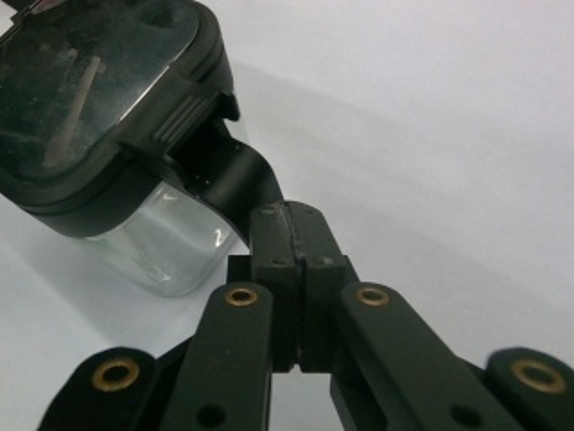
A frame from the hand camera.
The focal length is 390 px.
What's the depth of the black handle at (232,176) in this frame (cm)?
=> It's roughly 9.5 cm from the lens.
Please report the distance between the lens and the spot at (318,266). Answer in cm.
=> The depth is 7.5 cm.
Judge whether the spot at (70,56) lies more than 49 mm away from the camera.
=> Yes.
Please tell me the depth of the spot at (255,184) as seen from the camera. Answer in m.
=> The spot at (255,184) sits about 0.090 m away.
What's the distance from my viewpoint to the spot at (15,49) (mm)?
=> Approximately 105 mm.
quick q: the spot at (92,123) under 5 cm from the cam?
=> No.
